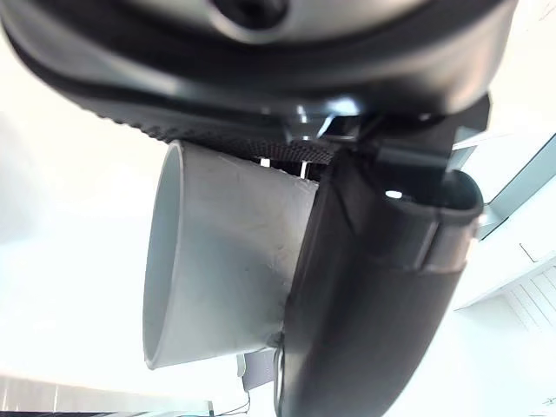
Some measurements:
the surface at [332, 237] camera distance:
6.1 centimetres
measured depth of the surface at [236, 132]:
6.4 centimetres
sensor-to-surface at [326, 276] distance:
6.4 centimetres
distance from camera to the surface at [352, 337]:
6.3 centimetres
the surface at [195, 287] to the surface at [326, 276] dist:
4.0 centimetres
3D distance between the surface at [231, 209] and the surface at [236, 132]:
2.7 centimetres
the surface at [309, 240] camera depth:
7.1 centimetres
